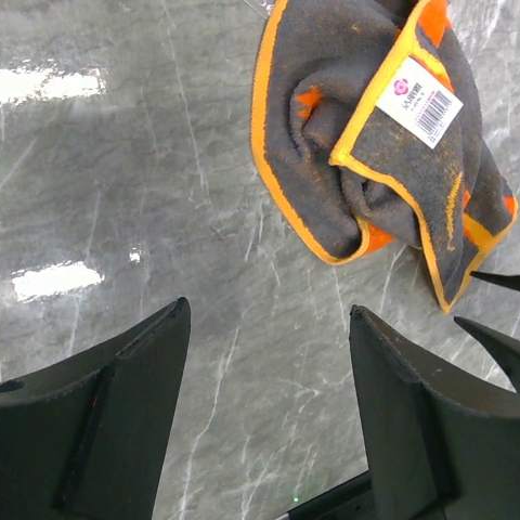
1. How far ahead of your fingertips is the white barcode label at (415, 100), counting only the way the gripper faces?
About 14.0 cm along the axis.
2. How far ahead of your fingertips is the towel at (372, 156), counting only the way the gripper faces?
About 12.9 cm along the axis.
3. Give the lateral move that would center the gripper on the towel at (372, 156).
Just about 5.6 cm to the right.
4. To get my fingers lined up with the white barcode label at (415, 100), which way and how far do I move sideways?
Roughly 7.7 cm to the right for the white barcode label at (415, 100).
